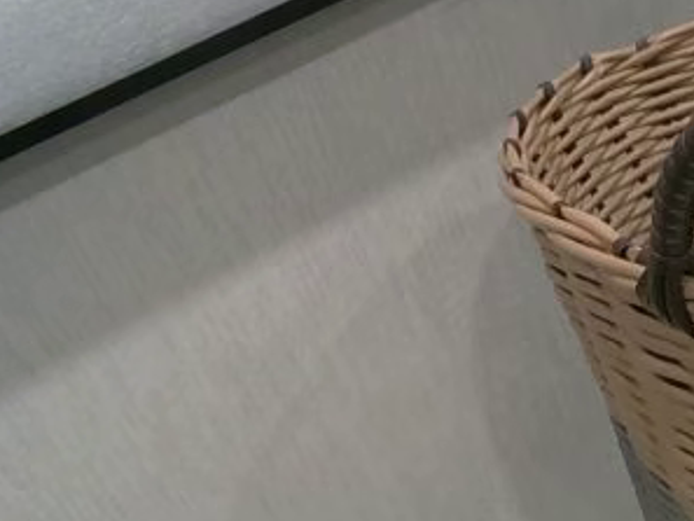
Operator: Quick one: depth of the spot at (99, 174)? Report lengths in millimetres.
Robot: I'd say 513 mm.
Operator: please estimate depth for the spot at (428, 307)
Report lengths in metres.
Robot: Approximately 0.601 m.
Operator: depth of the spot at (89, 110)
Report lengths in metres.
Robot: Maybe 0.475 m.
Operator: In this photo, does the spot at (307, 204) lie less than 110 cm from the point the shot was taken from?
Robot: yes
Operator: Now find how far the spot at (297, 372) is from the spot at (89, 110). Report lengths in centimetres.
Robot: My estimate is 20.4 cm.
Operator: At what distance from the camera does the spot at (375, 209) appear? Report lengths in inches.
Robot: The spot at (375, 209) sits about 22.4 in away.
